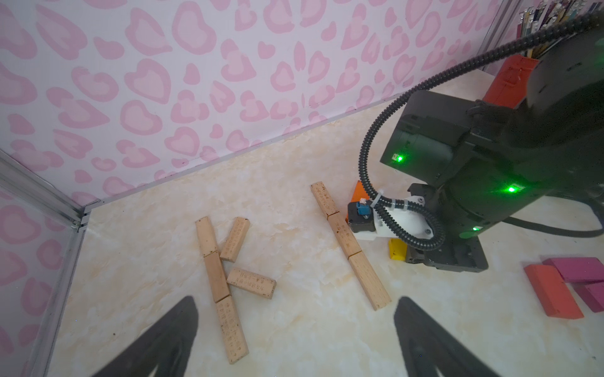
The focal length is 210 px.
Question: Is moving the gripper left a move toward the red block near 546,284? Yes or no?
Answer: no

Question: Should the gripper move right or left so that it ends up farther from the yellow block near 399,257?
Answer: left

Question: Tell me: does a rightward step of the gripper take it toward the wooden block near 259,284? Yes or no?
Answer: no

